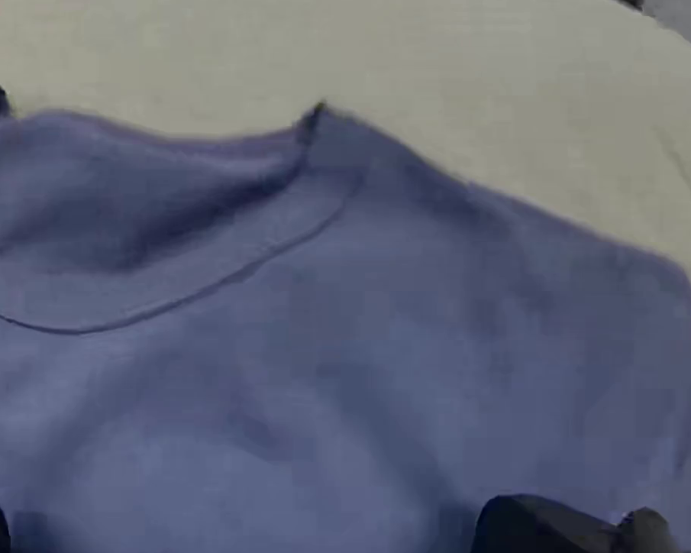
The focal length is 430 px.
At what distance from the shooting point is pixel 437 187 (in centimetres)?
17.1

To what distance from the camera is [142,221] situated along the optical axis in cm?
13.8

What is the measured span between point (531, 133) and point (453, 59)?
0.083 metres

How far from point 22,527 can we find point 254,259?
13.1cm

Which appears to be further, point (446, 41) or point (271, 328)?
point (446, 41)

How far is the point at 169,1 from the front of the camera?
0.281 meters

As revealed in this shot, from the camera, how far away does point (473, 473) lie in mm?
139

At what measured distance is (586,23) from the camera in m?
0.446

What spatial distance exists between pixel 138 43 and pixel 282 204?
7.06 inches

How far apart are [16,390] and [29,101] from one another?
18.1cm

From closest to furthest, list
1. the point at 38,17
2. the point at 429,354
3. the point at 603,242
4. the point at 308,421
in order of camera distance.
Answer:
the point at 308,421 → the point at 429,354 → the point at 603,242 → the point at 38,17

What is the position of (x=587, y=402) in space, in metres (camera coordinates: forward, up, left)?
(0.165, -0.051, -0.106)

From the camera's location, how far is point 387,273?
15.4 cm

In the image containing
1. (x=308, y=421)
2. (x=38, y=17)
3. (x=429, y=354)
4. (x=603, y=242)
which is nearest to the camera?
(x=308, y=421)

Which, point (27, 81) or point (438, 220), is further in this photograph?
point (27, 81)

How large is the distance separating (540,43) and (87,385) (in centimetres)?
42.1

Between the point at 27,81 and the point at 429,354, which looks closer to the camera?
the point at 429,354

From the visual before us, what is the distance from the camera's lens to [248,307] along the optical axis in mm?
156

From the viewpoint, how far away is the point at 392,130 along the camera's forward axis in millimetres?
206

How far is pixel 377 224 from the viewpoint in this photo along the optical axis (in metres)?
0.161

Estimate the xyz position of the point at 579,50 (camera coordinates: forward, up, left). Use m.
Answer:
(0.359, 0.216, -0.241)

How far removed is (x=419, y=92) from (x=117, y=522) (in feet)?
0.814

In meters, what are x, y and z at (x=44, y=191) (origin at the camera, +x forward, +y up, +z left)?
(0.133, 0.034, 0.110)
